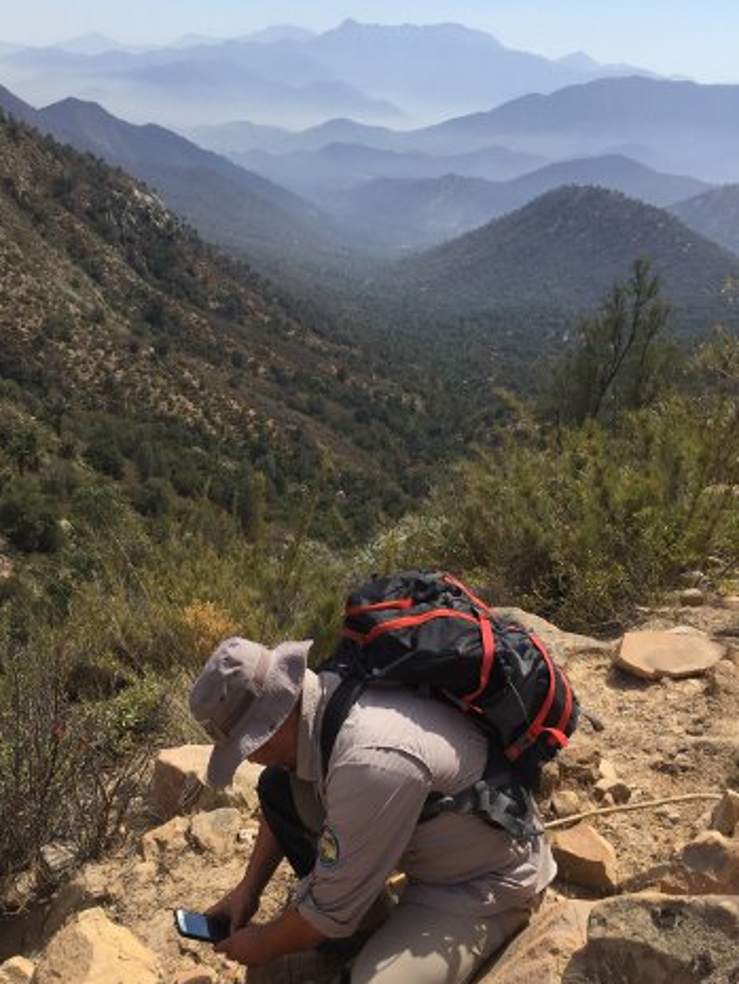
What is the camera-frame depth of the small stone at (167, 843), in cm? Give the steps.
Edges: (139, 854), (189, 830)
Real size parallel to the image plane ≈ 16.5 cm
Apparent size = √((189 - 139)² + (854 - 830)²) = 55 px
Focal length ≈ 910 px
Depth = focal length × real size / apparent size = 910 × 16.5 / 55 = 273.0 cm
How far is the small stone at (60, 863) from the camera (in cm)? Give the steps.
Edges: (58, 842), (58, 880)
Real size parallel to the image plane ≈ 11.3 cm
Apparent size = 880 - 842 = 38 px
Depth = focal length × real size / apparent size = 910 × 11.3 / 38 = 270.6 cm
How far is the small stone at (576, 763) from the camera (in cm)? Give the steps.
Edges: (582, 736), (582, 785)
Real size parallel to the image plane ≈ 15.4 cm
Apparent size = 785 - 736 = 49 px
Depth = focal length × real size / apparent size = 910 × 15.4 / 49 = 286.0 cm
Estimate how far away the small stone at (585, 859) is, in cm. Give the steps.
Edges: (586, 822), (586, 891)
Real size parallel to the image plane ≈ 17.7 cm
Apparent size = 891 - 822 = 69 px
Depth = focal length × real size / apparent size = 910 × 17.7 / 69 = 233.4 cm
